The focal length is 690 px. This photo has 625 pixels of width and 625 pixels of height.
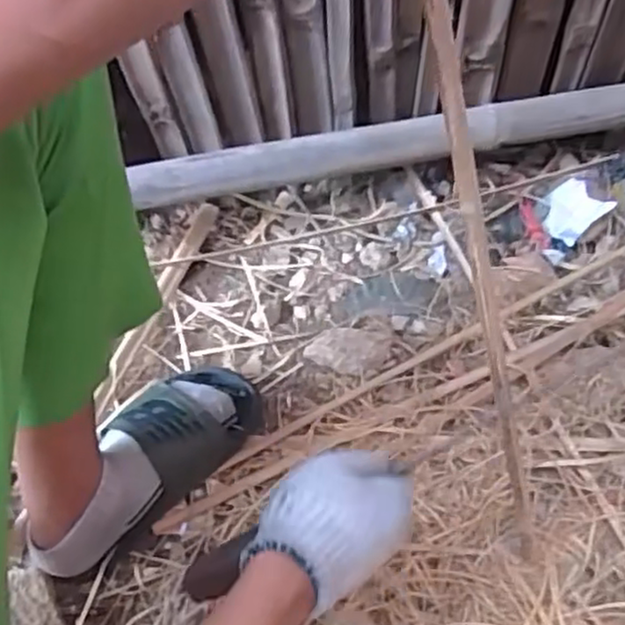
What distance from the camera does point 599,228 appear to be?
79.8cm

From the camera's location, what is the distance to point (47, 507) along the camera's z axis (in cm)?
61.9

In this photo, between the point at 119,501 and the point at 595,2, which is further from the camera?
the point at 595,2

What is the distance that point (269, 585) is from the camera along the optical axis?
1.246 ft

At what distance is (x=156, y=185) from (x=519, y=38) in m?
0.390

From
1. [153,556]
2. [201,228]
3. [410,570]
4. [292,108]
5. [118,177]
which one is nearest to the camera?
[118,177]

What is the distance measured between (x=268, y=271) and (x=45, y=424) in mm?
342

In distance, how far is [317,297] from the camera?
82.5 centimetres

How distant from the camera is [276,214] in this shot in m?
0.866

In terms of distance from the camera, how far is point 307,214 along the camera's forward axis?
2.833 ft

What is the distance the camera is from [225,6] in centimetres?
69.4

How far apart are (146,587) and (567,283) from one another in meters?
0.549

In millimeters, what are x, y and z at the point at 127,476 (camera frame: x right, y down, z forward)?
(-176, 159, 646)

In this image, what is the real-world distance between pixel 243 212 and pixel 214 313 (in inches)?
5.20

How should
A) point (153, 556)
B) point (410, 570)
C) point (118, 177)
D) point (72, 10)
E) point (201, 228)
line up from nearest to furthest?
1. point (72, 10)
2. point (118, 177)
3. point (410, 570)
4. point (153, 556)
5. point (201, 228)

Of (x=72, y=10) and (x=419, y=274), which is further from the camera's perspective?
(x=419, y=274)

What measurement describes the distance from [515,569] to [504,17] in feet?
1.736

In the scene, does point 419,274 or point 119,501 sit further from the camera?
point 419,274

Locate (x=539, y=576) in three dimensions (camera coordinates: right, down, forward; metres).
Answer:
(0.220, 0.254, 0.626)

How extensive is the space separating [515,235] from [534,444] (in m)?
0.265

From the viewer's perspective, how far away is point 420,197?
836mm

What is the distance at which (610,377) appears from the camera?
720 millimetres

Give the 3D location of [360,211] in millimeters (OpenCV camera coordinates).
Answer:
(59, -113, 865)
